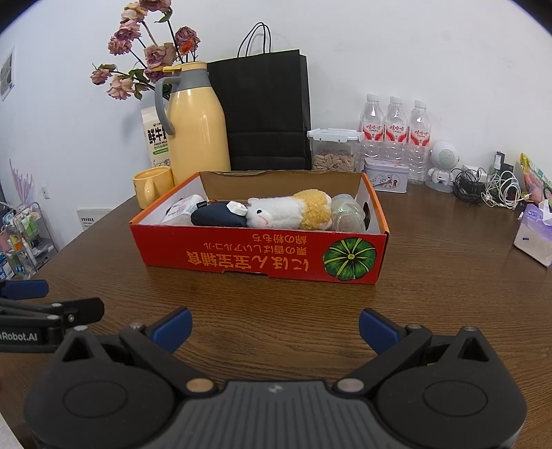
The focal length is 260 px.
Looking at this photo, is the plush sheep @ x=290, y=209 or the nut tub @ x=334, y=154 farther from where the picture was taken?
=> The nut tub
For this image, determine the depth of the surface at x=294, y=42. [cm]
=> Approx. 51.9 cm
How far into the scene is the navy pouch @ x=217, y=215, counting from the camera? [cm]
=> Approx. 32.5 cm
Estimate, in the real 3D scene, the distance from the plush sheep @ x=290, y=209 to the nut tub @ x=334, y=154. [cm]
=> Approx. 28.9 cm
